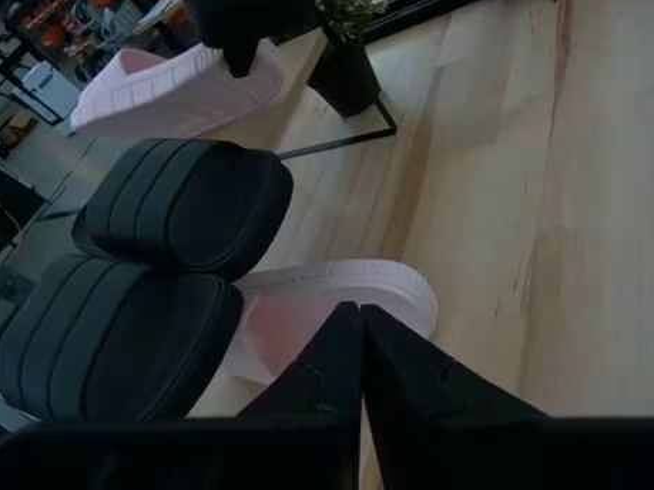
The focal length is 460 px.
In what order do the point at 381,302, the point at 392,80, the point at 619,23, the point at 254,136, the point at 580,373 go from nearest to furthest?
the point at 580,373, the point at 381,302, the point at 254,136, the point at 619,23, the point at 392,80

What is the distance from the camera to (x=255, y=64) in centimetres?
34.1

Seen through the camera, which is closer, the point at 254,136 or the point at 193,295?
the point at 193,295

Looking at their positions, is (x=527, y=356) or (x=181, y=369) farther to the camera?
(x=527, y=356)

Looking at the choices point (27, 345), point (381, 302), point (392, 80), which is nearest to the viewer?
point (27, 345)

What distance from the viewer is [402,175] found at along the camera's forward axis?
0.485 metres

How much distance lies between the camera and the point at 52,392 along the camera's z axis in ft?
0.730

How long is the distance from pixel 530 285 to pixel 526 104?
0.203 meters

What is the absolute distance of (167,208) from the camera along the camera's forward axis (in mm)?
260

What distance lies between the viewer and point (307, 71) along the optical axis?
1.360 feet

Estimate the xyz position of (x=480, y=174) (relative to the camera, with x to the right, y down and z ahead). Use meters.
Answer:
(0.140, -0.064, 0.424)

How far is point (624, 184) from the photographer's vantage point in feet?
1.112

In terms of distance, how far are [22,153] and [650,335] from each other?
5.187 metres

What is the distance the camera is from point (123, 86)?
37.3cm

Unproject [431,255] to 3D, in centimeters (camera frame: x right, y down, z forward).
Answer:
(8.9, 0.9, 40.0)

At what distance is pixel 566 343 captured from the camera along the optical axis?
296mm

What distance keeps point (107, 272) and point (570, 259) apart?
0.304 metres

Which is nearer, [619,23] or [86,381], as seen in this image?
[86,381]

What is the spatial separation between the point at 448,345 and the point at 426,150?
8.98 inches

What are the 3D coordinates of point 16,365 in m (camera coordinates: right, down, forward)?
(-0.163, 0.063, 0.236)

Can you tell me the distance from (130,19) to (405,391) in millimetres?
3291

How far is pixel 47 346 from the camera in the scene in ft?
0.767
